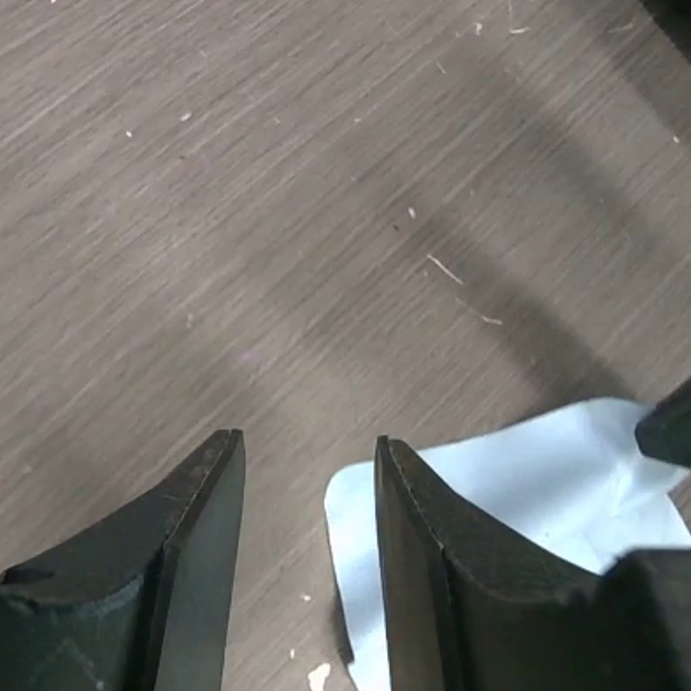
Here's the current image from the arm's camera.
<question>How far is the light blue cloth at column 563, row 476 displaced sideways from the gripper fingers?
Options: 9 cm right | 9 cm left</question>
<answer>9 cm right</answer>
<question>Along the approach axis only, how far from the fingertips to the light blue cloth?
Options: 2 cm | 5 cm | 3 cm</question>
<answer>5 cm</answer>
